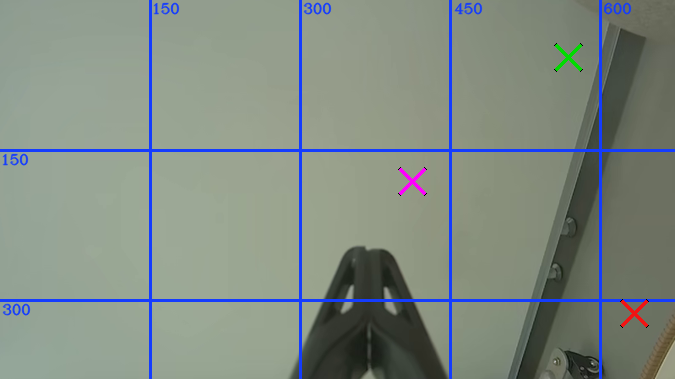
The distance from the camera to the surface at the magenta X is 0.665 m.
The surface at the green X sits 0.593 m from the camera.
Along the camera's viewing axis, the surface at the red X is 0.603 m out.
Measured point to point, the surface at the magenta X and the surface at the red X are 0.402 m apart.
